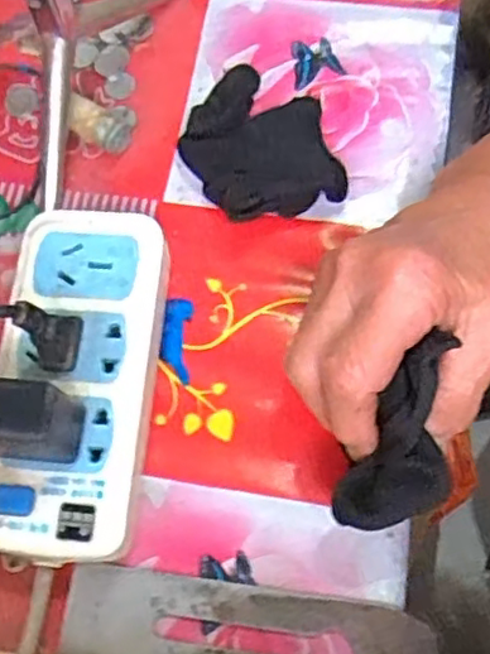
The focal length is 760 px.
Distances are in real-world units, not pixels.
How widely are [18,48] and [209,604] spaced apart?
0.34 meters

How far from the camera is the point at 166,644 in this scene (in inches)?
13.46

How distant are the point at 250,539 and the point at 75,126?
24.2 centimetres

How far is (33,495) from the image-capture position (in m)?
0.34

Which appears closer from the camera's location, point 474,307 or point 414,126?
point 474,307

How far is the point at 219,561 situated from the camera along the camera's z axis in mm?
355

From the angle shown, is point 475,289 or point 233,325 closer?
point 475,289

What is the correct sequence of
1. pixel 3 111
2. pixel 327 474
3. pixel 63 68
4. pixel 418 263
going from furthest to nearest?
pixel 3 111, pixel 63 68, pixel 327 474, pixel 418 263

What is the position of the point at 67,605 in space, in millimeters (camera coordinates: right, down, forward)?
(-81, 127, 347)

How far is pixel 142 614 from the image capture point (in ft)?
1.14

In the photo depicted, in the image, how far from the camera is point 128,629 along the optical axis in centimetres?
34.5

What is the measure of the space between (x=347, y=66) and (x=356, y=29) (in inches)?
1.06

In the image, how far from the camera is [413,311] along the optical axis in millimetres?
310

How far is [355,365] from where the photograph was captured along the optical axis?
0.31 metres

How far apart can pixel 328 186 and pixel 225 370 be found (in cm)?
11.0

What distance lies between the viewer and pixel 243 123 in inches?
16.54

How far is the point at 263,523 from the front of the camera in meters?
0.36

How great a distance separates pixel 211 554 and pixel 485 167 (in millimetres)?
227

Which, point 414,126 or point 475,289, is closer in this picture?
point 475,289

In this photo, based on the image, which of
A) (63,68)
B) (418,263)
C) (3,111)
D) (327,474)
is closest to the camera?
(418,263)

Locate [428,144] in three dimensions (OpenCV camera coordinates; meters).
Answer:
(0.102, -0.101, 0.422)

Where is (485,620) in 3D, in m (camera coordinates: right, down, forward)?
(0.337, 0.411, 1.077)

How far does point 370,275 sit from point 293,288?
0.283ft
